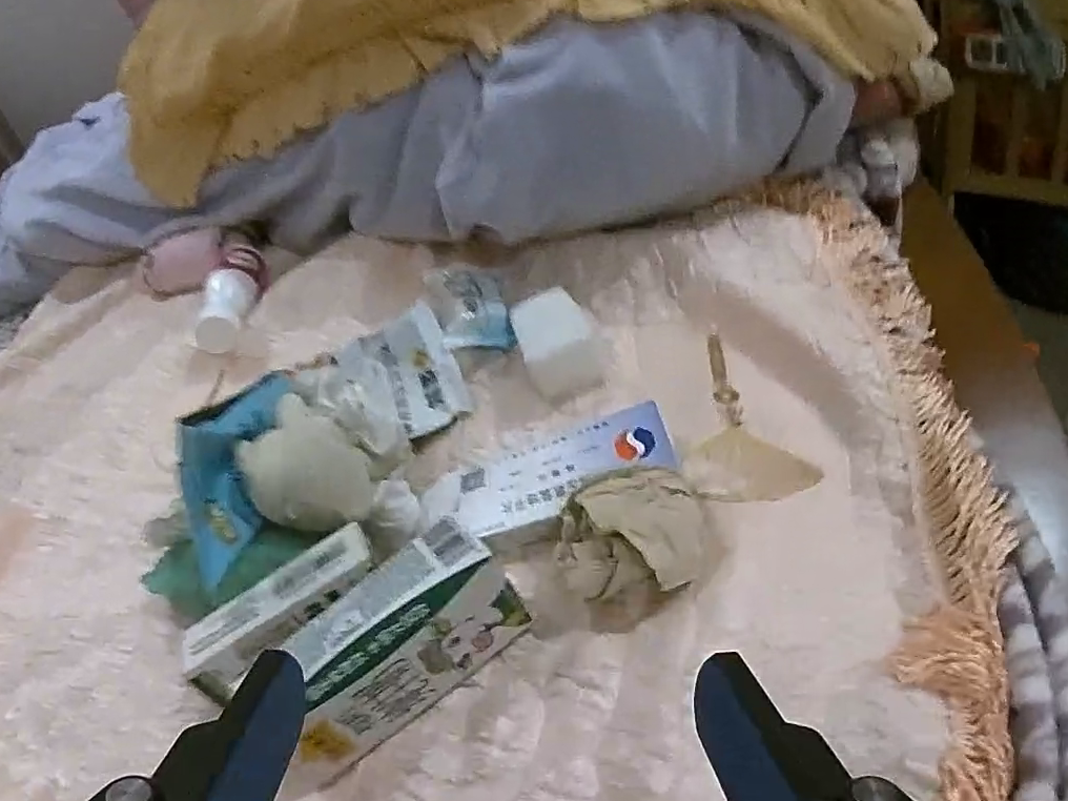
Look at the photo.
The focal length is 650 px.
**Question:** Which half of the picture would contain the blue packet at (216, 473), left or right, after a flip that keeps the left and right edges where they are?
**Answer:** left

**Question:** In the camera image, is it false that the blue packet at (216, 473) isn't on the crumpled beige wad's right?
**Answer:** no

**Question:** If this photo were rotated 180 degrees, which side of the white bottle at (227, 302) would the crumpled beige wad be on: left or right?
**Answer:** left

